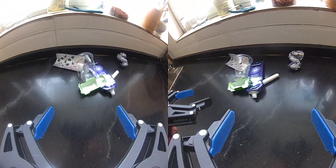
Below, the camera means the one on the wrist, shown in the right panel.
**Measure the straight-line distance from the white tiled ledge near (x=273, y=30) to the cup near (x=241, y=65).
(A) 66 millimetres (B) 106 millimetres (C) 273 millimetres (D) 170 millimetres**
D

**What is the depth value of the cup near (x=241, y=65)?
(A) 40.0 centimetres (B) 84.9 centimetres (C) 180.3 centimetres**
A

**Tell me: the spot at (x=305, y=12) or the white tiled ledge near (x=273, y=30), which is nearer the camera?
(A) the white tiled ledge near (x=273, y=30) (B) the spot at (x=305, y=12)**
B

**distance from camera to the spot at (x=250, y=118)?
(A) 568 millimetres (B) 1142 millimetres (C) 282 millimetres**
C

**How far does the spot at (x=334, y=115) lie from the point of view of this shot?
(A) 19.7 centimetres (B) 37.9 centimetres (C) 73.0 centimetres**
A

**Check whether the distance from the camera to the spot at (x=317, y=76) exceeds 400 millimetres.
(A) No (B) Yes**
A

